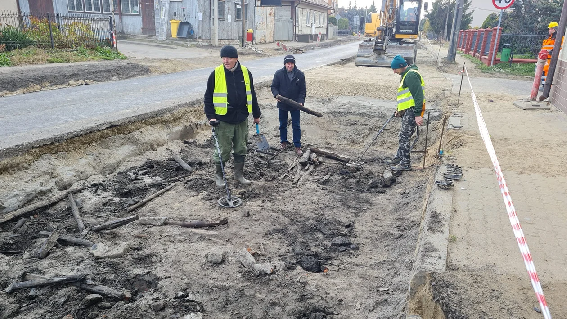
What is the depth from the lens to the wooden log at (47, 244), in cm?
430.5
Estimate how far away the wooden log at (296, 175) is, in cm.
684.8
